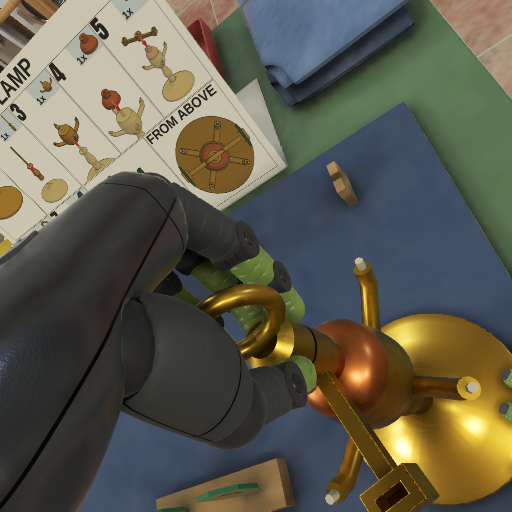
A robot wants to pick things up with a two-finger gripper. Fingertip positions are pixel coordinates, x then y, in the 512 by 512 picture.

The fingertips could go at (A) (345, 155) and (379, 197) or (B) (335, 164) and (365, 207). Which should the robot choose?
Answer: B

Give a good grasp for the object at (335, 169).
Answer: [[333, 195], [359, 179]]

